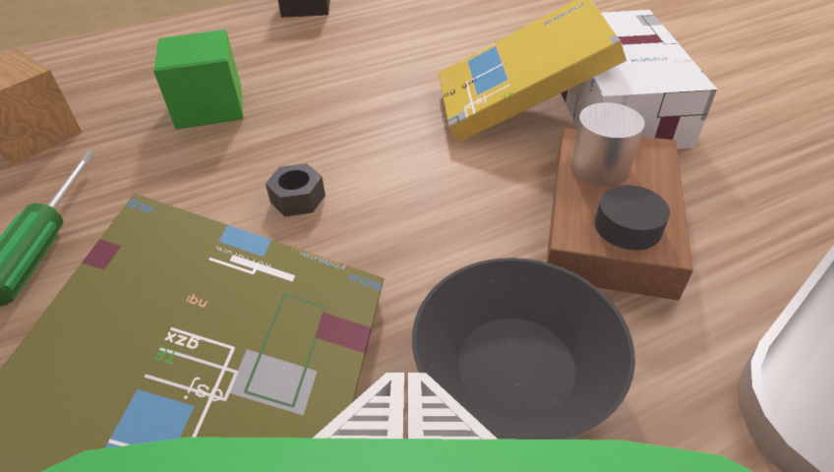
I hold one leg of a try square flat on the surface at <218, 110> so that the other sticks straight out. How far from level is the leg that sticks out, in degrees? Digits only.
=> 0
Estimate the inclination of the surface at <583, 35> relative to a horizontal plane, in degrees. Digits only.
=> 27
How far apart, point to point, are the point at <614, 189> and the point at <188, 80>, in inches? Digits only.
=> 10
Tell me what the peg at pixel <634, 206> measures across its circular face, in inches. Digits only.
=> 1
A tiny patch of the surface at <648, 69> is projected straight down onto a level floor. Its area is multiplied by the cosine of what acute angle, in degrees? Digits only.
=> 0
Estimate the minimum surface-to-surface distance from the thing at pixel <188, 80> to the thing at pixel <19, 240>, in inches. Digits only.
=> 2
